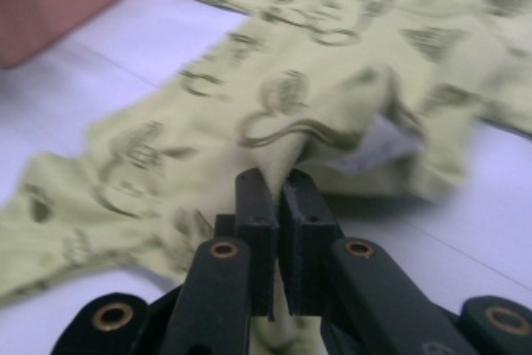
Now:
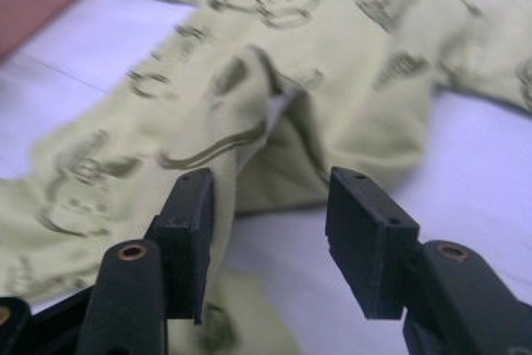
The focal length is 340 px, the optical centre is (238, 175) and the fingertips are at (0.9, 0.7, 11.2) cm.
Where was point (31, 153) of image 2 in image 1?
[87, 135]
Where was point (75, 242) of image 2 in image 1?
[128, 221]
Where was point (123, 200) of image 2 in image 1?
[175, 187]
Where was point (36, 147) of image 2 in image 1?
[91, 130]
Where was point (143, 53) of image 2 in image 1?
[195, 54]
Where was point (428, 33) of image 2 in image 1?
[475, 67]
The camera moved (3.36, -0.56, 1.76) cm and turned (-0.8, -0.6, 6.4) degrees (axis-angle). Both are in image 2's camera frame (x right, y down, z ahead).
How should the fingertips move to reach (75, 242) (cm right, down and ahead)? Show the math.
Match in image 1: (128, 221)
Lens distortion: small
Corrected for the turn = (128, 221) rotated by (0.8, 0.6, -6.4) degrees = (138, 228)
Parallax in x = 138 - 75 = 63 px
Pixels from centre = 138 - 238 = -100 px
Depth = (focal length · move right - pixels from centre · move ahead) / parallax = (340 · 3.36 - (-100) · 1.76) / 63 = (1142.4 - (-176)) / 63 = 1318.4 / 63 = 20.9 cm
Right of the camera = (x - centre x) · depth / focal length = (75 - 238) · 20.9 / 340 = -10.0 cm
Down from the camera = (y - centre y) · depth / focal length = (242 - 175) · 20.9 / 340 = 4.1 cm
From the fingertips = (right, down, depth) - fingertips = (-10.0, 4.1, 20.9) - (0.9, 0.7, 11.2) = (-10.9, 3.4, 9.7) cm
Would closing now pinch that exact spot? no
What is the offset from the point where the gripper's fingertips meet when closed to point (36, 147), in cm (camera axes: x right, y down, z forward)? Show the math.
Match in image 1: (91, 130)
Lens distortion: small
Corrected for the turn = (91, 130) rotated by (0.8, 0.6, -6.4) degrees = (91, 142)
Parallax in x = 91 - 36 = 55 px
Pixels from centre = 91 - 238 = -147 px
Depth = (focal length · move right - pixels from centre · move ahead) / parallax = (340 · 3.36 - (-147) · 1.76) / 55 = (1142.4 - (-258.72)) / 55 = 1401.12 / 55 = 25.5 cm
Right of the camera ≈ -15.3 cm
Down from the camera ≈ -2.1 cm
From the fingertips = (right, down, depth) - fingertips = (-15.3, -2.1, 25.5) - (0.9, 0.7, 11.2) = (-16.2, -2.8, 14.3) cm
Would closing now pinch that exact spot? no
